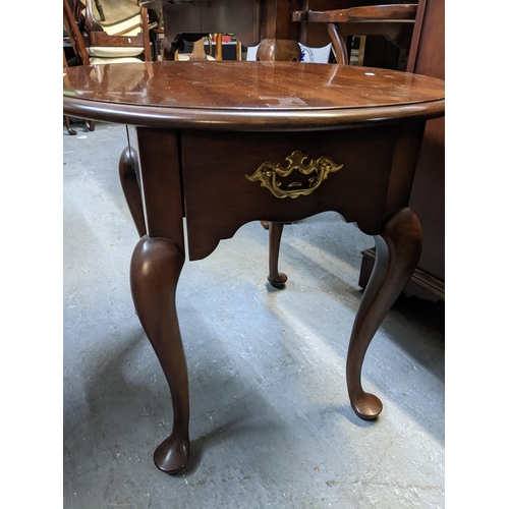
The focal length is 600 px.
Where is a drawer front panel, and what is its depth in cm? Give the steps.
Location: (283, 179)
Opposite edges: (185, 191), (391, 165)
Span in pixels = √((391 - 185)² + (191 - 165)²) = 208 px
Real span ≈ 29.4 cm
Depth = focal length × real span / span in pixels = 600 × 29.4 / 208 = 84.8 cm
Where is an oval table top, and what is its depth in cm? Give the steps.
Location: (246, 95)
Opposite edges: (63, 92), (442, 98)
Span in pixels = √((442 - 63)² + (98 - 92)²) = 379 px
Real span ≈ 52.6 cm
Depth = focal length × real span / span in pixels = 600 × 52.6 / 379 = 83.3 cm
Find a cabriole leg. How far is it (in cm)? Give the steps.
Location: (163, 336)
Opposite edges: (153, 238), (179, 468)
Span in pixels = √((179 - 153)² + (468 - 238)²) = 231 px
Real span ≈ 34.5 cm
Depth = focal length × real span / span in pixels = 600 × 34.5 / 231 = 89.6 cm
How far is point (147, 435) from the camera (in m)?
1.13
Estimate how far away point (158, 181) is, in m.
0.81
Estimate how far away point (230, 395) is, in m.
1.22
